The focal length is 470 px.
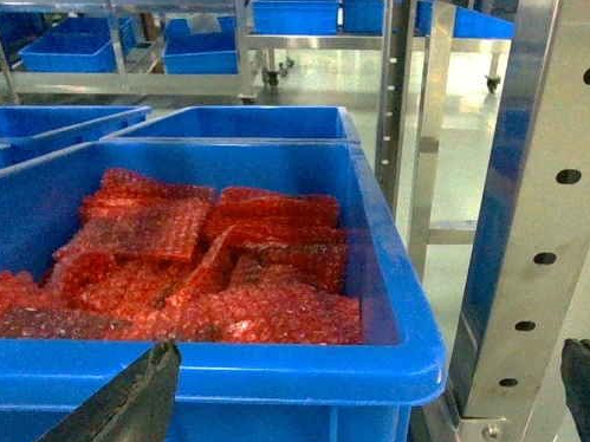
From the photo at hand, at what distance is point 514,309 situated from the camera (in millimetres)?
276

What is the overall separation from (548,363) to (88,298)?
339 millimetres

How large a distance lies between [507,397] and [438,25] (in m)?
0.669

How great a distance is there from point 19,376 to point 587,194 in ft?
0.881

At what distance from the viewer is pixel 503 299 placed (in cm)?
27.4

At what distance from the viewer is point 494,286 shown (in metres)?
0.273

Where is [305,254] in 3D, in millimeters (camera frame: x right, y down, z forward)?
(12, 37, 513)

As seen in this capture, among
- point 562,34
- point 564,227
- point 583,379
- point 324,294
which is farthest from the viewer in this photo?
point 324,294

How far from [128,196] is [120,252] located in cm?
13.2

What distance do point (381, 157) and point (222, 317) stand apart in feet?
2.279

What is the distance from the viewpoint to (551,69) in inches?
8.48

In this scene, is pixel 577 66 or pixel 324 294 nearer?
pixel 577 66

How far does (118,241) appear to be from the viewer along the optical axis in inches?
19.43

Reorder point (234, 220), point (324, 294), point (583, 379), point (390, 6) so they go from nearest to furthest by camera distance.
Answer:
point (583, 379), point (324, 294), point (234, 220), point (390, 6)

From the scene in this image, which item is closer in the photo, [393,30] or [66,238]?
[66,238]

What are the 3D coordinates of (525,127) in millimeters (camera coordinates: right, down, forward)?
(115, -47, 233)

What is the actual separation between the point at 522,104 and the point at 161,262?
14.11 inches

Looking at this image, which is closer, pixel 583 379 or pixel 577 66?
pixel 583 379

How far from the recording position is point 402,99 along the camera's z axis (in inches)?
34.56

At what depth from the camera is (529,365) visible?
29.8 centimetres

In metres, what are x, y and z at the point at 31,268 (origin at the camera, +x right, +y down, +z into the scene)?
(-0.260, 0.048, 0.482)

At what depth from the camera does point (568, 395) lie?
0.094 m

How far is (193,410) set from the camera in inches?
7.12
